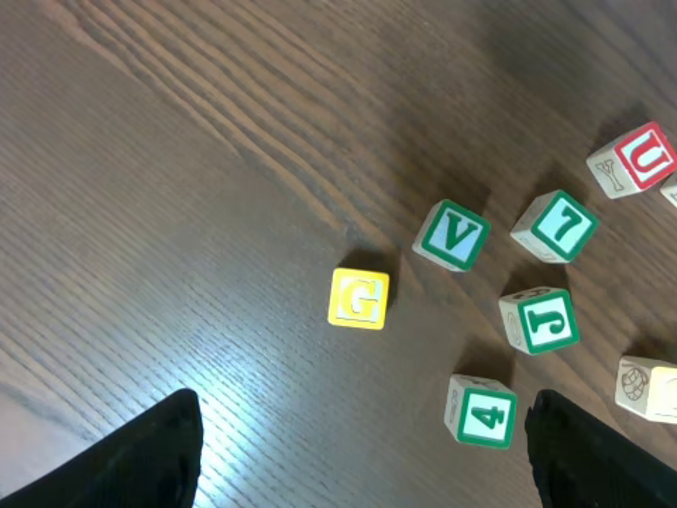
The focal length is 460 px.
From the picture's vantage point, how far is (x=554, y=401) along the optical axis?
0.084 meters

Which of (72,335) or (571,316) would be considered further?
(72,335)

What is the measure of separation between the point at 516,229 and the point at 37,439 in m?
0.308

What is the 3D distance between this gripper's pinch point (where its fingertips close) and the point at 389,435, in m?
0.195

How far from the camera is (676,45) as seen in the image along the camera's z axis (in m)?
0.279

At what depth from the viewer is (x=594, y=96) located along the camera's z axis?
278mm

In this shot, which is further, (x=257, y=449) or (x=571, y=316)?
(x=257, y=449)

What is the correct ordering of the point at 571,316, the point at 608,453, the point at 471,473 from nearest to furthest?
the point at 608,453 < the point at 571,316 < the point at 471,473

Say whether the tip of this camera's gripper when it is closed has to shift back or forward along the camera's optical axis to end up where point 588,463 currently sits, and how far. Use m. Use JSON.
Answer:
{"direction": "back", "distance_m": 0.026}

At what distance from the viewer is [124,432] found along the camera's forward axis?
75mm

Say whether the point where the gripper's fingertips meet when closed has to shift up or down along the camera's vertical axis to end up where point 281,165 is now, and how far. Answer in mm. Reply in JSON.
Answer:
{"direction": "up", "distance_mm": 87}

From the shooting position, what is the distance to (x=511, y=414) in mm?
243

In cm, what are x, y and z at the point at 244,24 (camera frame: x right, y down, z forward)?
(-5.7, -13.9, 28.1)

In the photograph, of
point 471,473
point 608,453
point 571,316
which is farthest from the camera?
point 471,473

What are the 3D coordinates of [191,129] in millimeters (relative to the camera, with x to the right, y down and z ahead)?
(-88, -75, 279)

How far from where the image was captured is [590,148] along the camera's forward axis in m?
0.277

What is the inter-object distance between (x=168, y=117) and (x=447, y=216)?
175mm

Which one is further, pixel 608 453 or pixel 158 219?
pixel 158 219

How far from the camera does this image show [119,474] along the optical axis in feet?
0.221

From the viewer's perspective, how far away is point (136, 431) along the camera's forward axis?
76 millimetres

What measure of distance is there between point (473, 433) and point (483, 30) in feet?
0.787

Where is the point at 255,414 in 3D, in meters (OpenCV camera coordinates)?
(-0.049, 0.095, 0.274)

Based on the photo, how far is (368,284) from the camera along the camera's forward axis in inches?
9.63

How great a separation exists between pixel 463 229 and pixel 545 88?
114 millimetres

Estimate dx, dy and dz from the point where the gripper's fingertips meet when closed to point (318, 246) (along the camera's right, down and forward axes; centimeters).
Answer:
(-1.6, -3.8, 18.1)

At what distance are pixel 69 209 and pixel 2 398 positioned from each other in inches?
4.61

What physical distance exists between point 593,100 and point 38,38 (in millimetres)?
340
